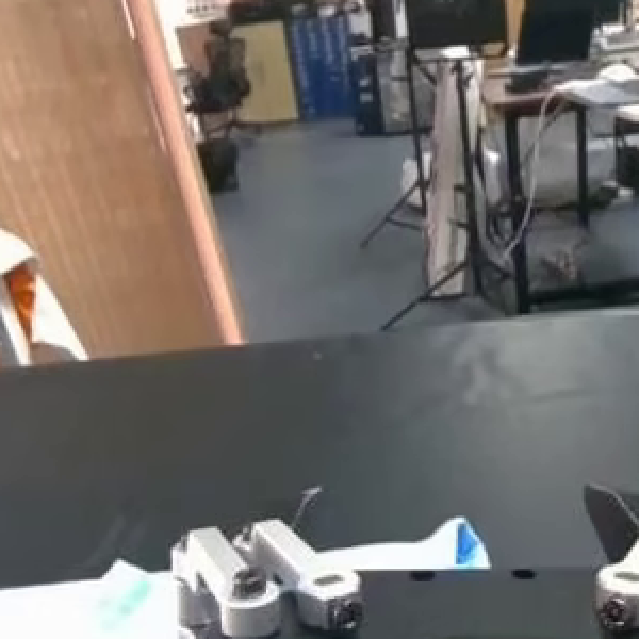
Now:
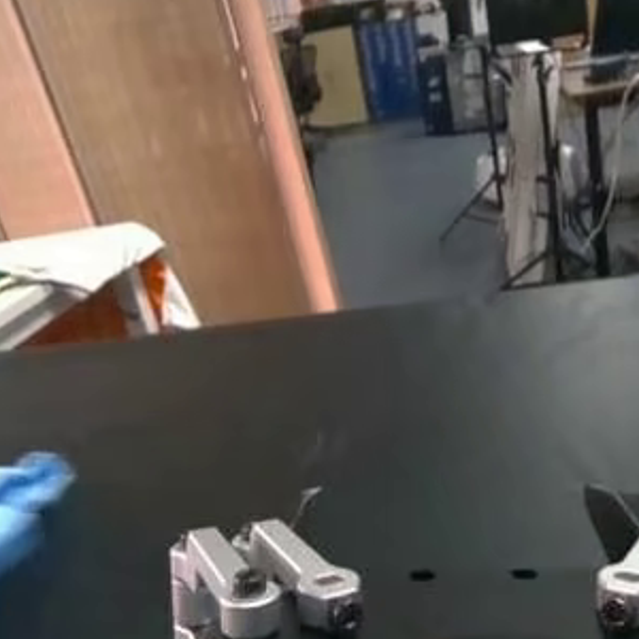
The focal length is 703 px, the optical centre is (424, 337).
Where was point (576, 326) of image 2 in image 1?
[441, 382]
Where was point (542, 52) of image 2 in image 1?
[462, 58]
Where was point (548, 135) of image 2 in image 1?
[467, 143]
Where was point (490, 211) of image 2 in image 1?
[414, 217]
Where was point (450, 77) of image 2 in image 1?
[380, 78]
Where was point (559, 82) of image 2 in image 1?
[479, 89]
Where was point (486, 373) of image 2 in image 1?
[329, 441]
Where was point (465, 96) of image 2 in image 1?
[392, 98]
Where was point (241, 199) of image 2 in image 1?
[138, 201]
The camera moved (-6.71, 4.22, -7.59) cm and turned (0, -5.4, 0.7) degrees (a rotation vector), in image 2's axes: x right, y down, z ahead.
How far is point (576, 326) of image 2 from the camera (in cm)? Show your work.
Match in image 1: (441, 382)
Lens distortion: small
With the camera's turn undone = (441, 382) rotated by (0, 5.4, -0.7) degrees = (508, 382)
Disparity in x = 508 − 576 = -68 px
Pixels from centre = 508 − 424 = 84 px
Depth = (focal length × move right − pixels from centre × move ahead) / disparity = (703 × (-6.71) − 84 × (-7.59)) / (-68) = (-4717.13 − (-637.56)) / (-68) = -4079.57 / (-68) = 60.0 cm
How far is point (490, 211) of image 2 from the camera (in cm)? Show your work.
Match in image 1: (414, 217)
Lens distortion: small
With the camera's turn undone = (414, 217) rotated by (0, 5.4, -0.7) degrees = (479, 216)
Disparity in x = 479 − 490 = -11 px
Pixels from centre = 479 − 424 = 55 px
Depth = (focal length × move right − pixels from centre × move ahead) / disparity = (703 × (-6.71) − 55 × (-7.59)) / (-11) = (-4717.13 − (-417.45)) / (-11) = -4299.68 / (-11) = 390.9 cm
